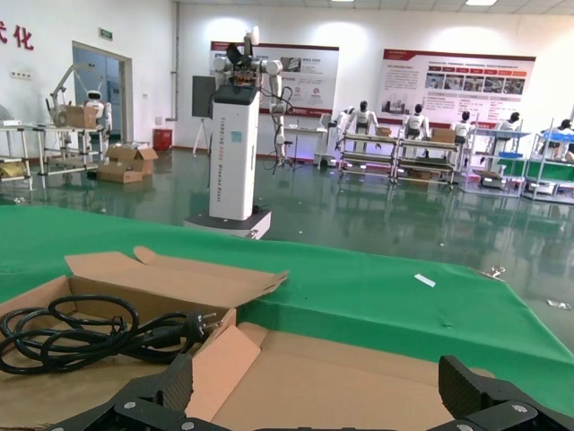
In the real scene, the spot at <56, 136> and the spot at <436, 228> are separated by 16.7 feet, point to point.
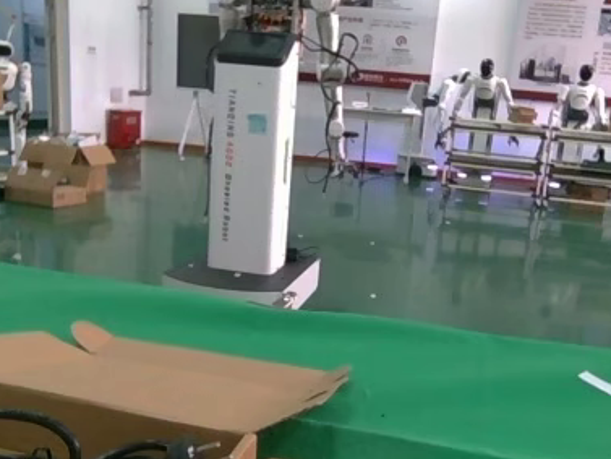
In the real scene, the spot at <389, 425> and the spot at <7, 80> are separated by 17.4 feet, point to point.
